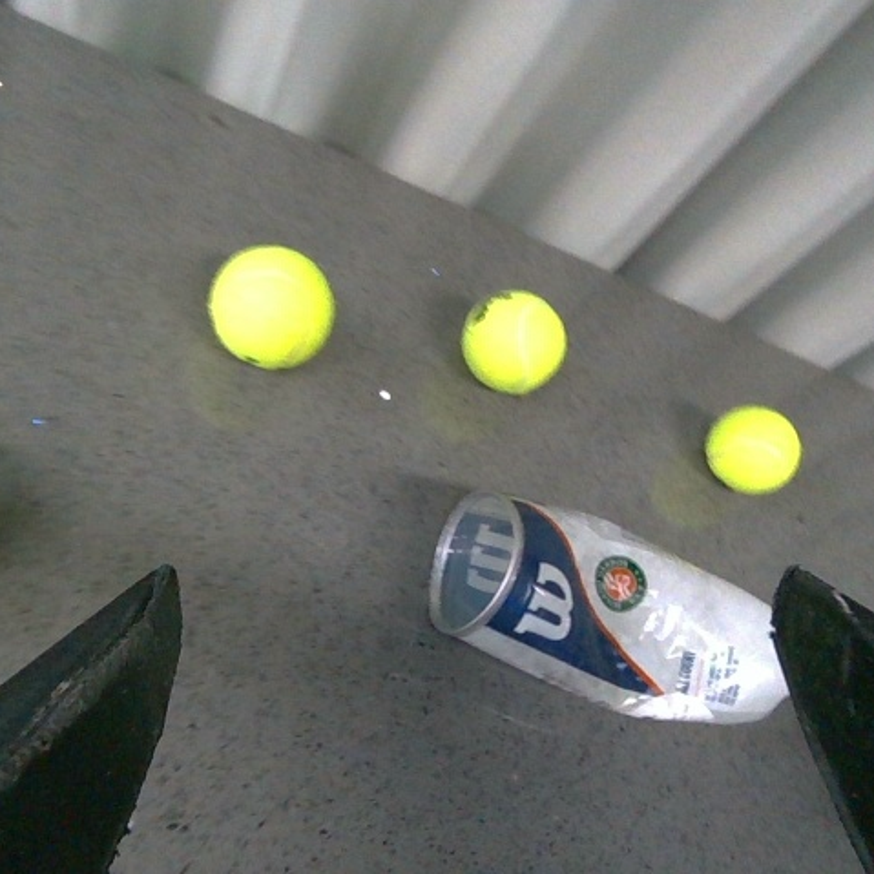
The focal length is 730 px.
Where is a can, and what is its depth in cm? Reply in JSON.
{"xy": [548, 590], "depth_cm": 33.9}
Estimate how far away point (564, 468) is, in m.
0.50
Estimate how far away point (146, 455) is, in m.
0.36
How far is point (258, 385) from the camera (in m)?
0.41
